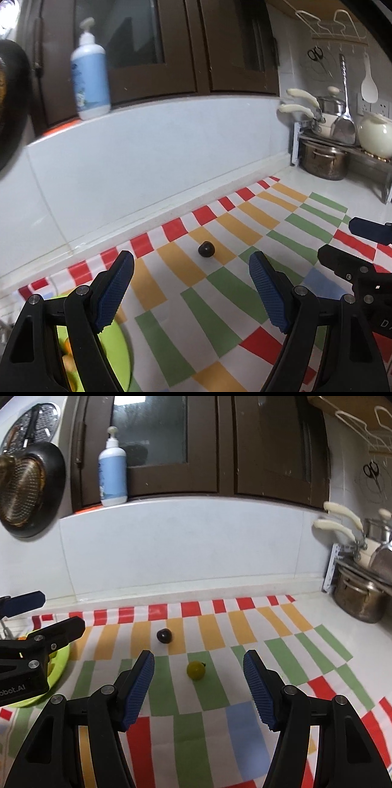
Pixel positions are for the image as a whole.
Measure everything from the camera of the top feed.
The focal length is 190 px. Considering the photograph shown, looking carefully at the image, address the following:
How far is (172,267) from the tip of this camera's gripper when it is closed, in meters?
0.186

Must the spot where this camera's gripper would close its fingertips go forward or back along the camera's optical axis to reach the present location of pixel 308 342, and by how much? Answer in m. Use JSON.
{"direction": "back", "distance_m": 0.089}

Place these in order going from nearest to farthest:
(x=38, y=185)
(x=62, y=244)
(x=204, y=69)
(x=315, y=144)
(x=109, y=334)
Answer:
(x=109, y=334) → (x=38, y=185) → (x=62, y=244) → (x=204, y=69) → (x=315, y=144)

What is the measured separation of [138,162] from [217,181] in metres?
0.200

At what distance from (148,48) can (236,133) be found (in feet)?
0.960

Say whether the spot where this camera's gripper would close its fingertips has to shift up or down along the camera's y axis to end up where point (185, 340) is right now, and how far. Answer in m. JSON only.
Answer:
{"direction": "down", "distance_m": 0.138}

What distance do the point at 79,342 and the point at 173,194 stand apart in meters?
0.346

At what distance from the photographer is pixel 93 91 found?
0.225 metres

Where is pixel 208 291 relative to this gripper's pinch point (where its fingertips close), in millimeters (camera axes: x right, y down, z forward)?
(22, 98, 116)

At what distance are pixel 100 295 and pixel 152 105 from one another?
0.300 metres

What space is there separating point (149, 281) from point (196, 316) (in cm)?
9.9

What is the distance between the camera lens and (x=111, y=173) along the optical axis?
11.30 inches

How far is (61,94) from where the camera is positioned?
0.231 metres

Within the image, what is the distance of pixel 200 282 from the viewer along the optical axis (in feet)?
0.858

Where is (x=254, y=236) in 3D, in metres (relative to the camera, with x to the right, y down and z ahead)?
(0.113, 0.077, 0.339)

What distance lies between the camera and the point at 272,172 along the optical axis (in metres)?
0.558

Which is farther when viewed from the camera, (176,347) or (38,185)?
(38,185)

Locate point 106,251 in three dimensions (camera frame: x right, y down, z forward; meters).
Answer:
(-0.166, 0.102, 0.304)

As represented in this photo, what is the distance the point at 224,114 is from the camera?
387mm

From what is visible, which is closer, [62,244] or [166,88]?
[62,244]

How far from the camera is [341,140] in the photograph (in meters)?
0.437

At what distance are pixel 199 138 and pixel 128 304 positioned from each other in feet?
1.094

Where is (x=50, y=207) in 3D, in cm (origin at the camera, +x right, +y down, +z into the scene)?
(-23.8, 1.5, 23.4)

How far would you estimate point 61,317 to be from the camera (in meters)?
0.051

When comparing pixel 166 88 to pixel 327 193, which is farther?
pixel 327 193

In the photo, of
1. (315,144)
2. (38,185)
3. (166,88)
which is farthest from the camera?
(315,144)

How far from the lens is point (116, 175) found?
11.61 inches
